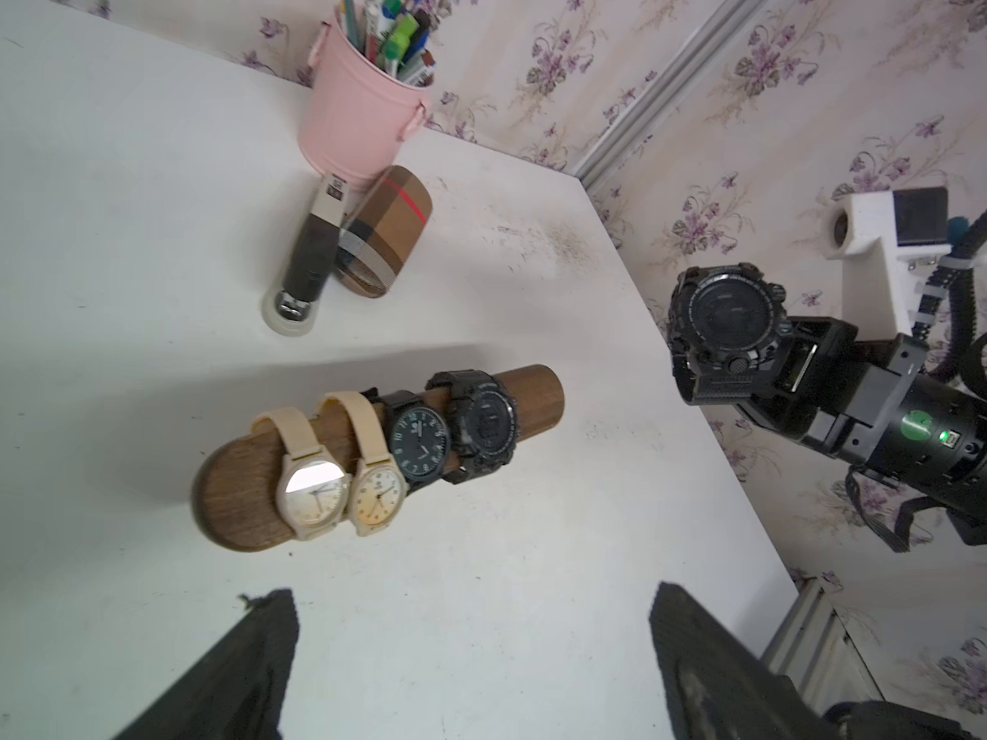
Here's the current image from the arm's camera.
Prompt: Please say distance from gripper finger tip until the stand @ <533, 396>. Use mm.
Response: 229mm.

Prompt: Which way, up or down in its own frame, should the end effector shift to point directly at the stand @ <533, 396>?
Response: Down.

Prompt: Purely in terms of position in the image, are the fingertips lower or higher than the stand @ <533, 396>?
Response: Lower.

